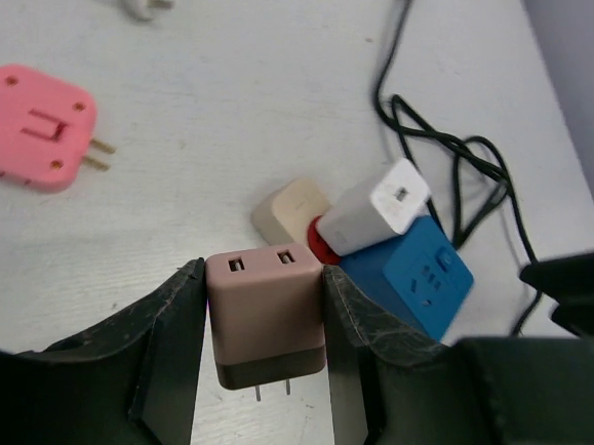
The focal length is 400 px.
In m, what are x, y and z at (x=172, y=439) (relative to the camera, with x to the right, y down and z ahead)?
(-0.030, 0.053, 0.096)

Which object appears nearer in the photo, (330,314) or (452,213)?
(330,314)

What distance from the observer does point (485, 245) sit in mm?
437

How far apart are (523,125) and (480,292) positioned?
0.277 meters

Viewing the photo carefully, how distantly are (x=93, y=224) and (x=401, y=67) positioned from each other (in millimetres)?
358

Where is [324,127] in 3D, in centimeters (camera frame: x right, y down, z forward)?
(2.4, -8.4, 36.0)

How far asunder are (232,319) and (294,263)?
0.093 ft

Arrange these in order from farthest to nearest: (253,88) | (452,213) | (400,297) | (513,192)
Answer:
1. (513,192)
2. (452,213)
3. (253,88)
4. (400,297)

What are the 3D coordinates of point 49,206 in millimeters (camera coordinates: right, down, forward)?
(-144, -9, 228)

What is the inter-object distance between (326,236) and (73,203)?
16.1cm

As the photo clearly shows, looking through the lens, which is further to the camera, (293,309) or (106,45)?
(106,45)

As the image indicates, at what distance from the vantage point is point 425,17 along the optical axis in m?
0.500

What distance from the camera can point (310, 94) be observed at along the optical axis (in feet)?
1.185

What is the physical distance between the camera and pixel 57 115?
0.228 metres

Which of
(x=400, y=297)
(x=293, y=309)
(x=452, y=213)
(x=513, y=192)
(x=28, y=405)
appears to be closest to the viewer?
(x=28, y=405)

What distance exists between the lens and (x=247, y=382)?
14.1 cm

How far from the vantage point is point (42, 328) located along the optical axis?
210 mm

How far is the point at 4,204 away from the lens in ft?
0.708

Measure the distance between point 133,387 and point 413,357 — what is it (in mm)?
50

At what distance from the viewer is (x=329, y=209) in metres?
0.300

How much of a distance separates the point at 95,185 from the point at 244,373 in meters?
0.168

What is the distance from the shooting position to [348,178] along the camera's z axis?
0.357 m

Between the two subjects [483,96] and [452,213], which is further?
[483,96]
